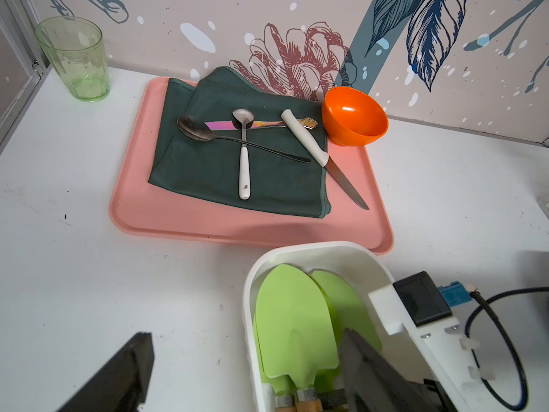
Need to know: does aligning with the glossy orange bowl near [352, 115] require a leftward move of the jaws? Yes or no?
no
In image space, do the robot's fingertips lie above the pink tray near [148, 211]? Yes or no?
no
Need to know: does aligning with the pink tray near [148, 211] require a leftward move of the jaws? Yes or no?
yes
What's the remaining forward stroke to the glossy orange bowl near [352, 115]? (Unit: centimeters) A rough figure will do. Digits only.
39
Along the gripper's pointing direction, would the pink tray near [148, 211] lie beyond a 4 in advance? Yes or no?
yes
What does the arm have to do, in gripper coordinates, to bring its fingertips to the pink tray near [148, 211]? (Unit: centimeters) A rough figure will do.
12 to the left / 5 down / 19 forward
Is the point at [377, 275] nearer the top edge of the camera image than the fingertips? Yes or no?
yes
